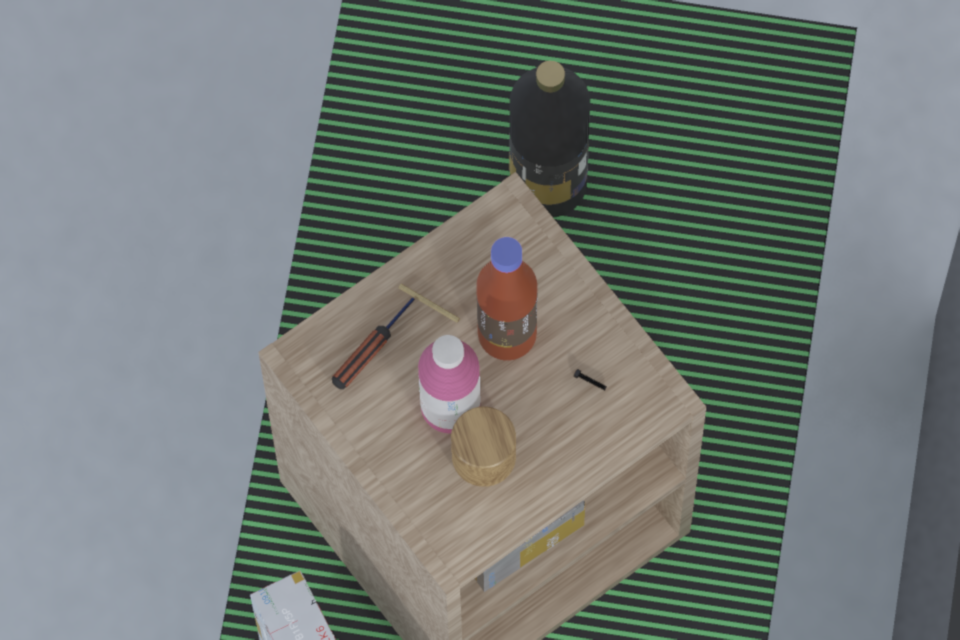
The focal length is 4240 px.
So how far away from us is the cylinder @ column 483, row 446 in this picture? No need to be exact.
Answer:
4.2 m
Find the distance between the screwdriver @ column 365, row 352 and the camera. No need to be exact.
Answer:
4.3 m
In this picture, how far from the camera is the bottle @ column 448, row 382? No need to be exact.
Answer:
4.1 m
